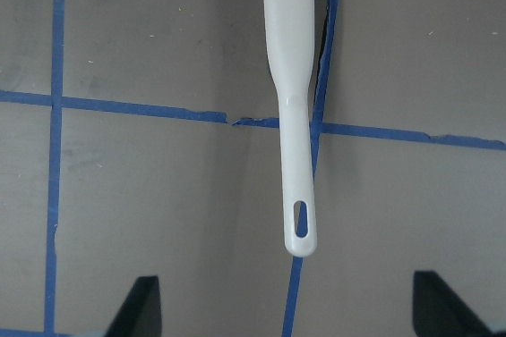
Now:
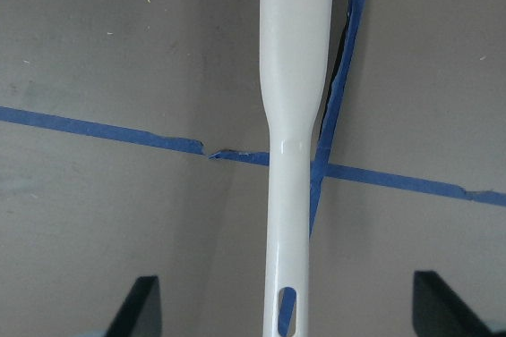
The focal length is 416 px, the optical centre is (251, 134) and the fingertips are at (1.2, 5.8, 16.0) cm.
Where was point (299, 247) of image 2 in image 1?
[305, 174]
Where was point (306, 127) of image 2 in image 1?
[304, 86]
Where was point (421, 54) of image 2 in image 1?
[384, 34]
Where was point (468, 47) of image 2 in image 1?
[419, 26]
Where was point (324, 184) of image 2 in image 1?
[321, 139]
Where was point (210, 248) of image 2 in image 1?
[237, 197]
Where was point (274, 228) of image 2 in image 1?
[286, 160]
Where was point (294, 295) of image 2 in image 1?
[304, 207]
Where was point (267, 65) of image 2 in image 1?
[271, 40]
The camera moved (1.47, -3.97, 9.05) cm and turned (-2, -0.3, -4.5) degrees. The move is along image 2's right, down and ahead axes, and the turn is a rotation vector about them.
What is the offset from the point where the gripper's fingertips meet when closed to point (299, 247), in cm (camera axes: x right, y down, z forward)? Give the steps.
Match in image 1: (305, 174)
Lens distortion: small
With the camera's turn undone = (305, 174) rotated by (2, 0.3, 4.5) degrees = (304, 164)
Shift in y = 164 − 247 = -83 px
Pixels from centre = 164 − 134 = 30 px
Depth = (focal length × move down − pixels from centre × move ahead) ÷ shift = (416 × (-3.97) − 30 × 9.05) ÷ (-83) = (-1651.52 − 271.5) ÷ (-83) = -1923.02 ÷ (-83) = 23.2 cm
Right of the camera = (x − centre x) × depth ÷ focal length = (299 − 251) × 23.2 ÷ 416 = 2.7 cm
Down from the camera = (y − centre y) × depth ÷ focal length = (247 − 134) × 23.2 ÷ 416 = 6.3 cm
Offset = (right, down, depth) − fingertips = (2.7, 6.3, 23.2) − (1.2, 5.8, 16.0) = (1.5, 0.5, 7.2) cm
Would the fingertips close on that exact spot? no
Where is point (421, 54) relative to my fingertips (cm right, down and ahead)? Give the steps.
Match in image 1: (384, 34)
Lens distortion: small
With the camera's turn undone = (384, 34) rotated by (2, 0.3, 4.5) degrees = (396, 29)
Shift in x = 396 − 421 = -25 px
Pixels from centre = 396 − 251 = 145 px
Depth = (focal length × move right − pixels from centre × move ahead) ÷ shift = (416 × 1.47 − 145 × 9.05) ÷ (-25) = (611.52 − 1312.25) ÷ (-25) = -700.73 ÷ (-25) = 28.0 cm
Right of the camera = (x − centre x) × depth ÷ focal length = (421 − 251) × 28.0 ÷ 416 = 11.4 cm
Down from the camera = (y − centre y) × depth ÷ focal length = (54 − 134) × 28.0 ÷ 416 = -5.4 cm
Offset = (right, down, depth) − fingertips = (11.4, -5.4, 28.0) − (1.2, 5.8, 16.0) = (10.2, -11.2, 12.0) cm
Would the fingertips close on that exact spot? no
